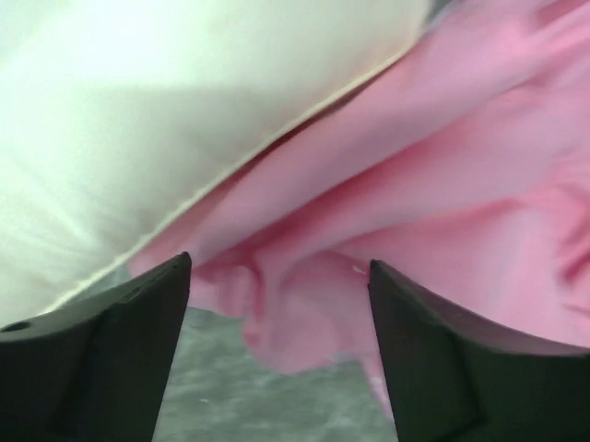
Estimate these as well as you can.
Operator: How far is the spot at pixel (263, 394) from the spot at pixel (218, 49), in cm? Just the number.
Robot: 23.2
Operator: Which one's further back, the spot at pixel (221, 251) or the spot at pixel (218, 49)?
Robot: spot at pixel (221, 251)
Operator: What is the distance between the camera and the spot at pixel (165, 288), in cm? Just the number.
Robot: 12.0
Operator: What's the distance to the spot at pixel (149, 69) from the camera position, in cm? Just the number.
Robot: 11.8
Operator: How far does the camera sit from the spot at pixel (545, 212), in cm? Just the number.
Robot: 22.3
